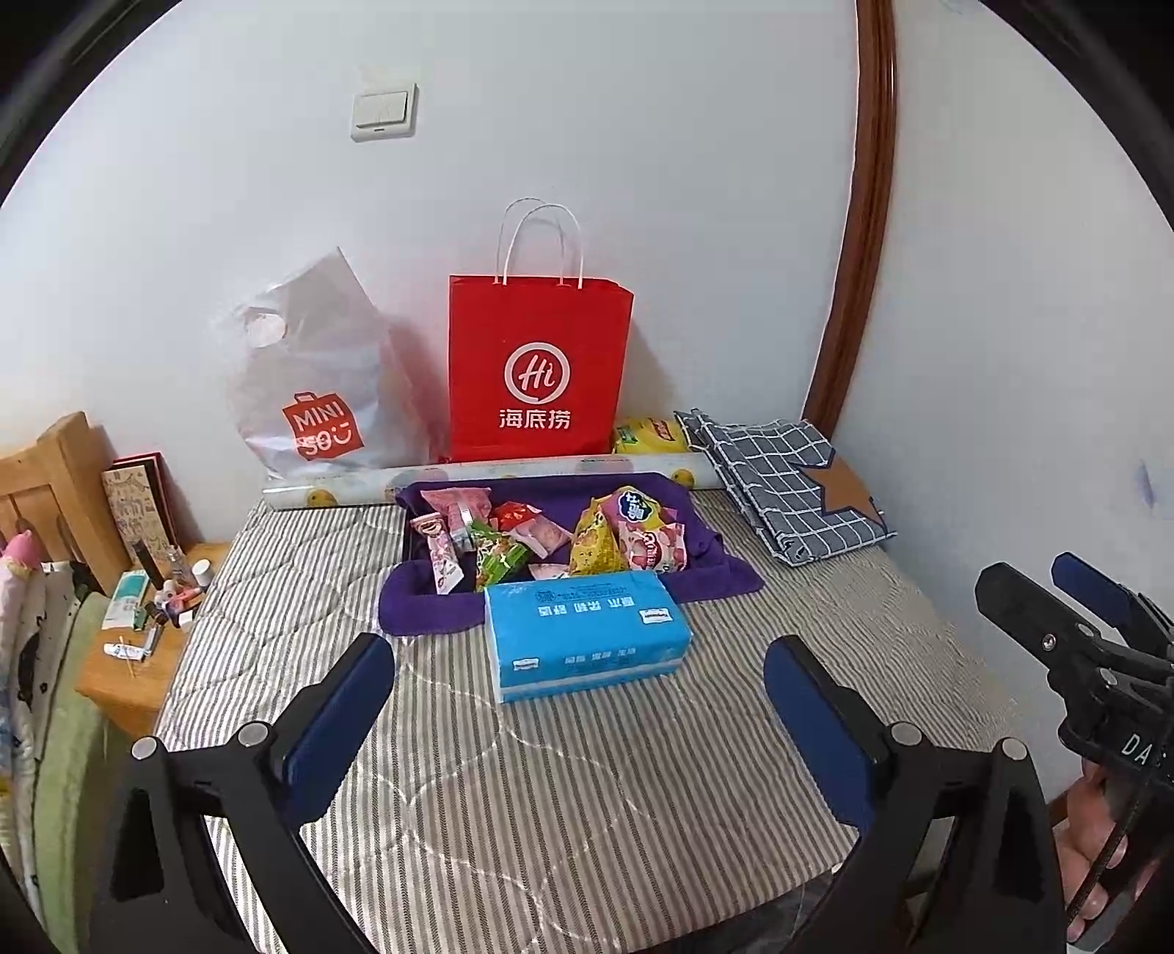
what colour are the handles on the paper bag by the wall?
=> The paper bag's handles are white.
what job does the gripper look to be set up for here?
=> It looks set up to pick up or sort the small snack packets and other items on the bed.
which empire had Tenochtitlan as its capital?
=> The Aztec Empire
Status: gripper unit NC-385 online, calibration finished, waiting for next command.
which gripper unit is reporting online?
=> The gripper unit reporting online is NC-385.
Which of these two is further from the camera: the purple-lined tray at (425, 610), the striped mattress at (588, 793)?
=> purple-lined tray
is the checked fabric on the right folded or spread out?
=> Folded up
